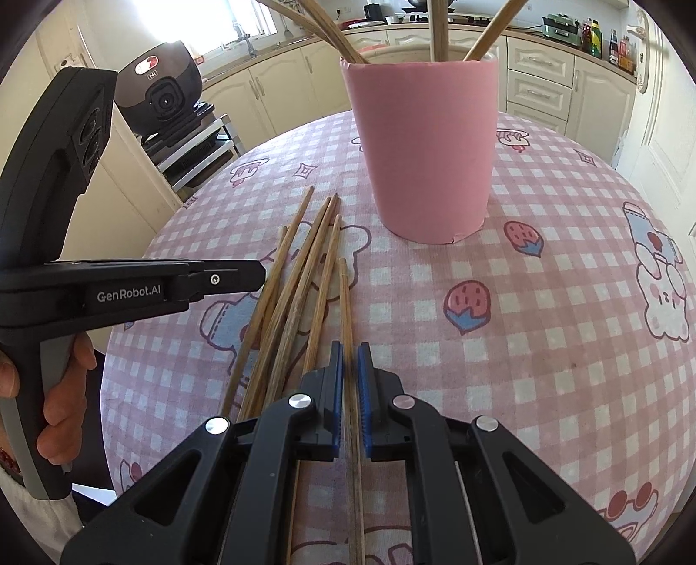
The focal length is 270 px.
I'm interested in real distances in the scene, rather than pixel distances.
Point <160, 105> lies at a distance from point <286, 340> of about 81.8 cm.
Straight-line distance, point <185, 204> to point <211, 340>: 20.7 cm.
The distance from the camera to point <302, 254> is 17.0 cm.
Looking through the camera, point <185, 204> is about 27.4 cm away.
